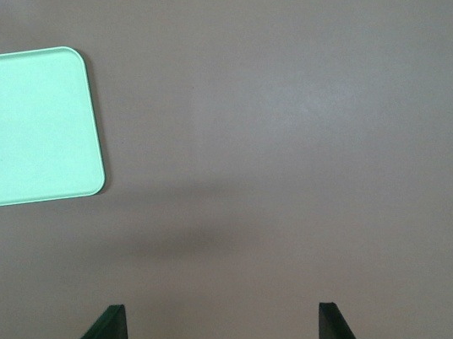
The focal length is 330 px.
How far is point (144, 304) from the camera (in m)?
0.64
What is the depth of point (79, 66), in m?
0.57
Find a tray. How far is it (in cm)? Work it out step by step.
Position in the image: (35, 135)
Edges: (22, 52), (39, 200)
Size in the image = √((39 − 22)² + (200 − 52)²) = 149 px
Real size ≈ 26.6 cm
Distance from the camera = focal length × real size / size in the image = 330 × 26.6 / 149 = 58.9 cm
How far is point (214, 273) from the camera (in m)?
0.63
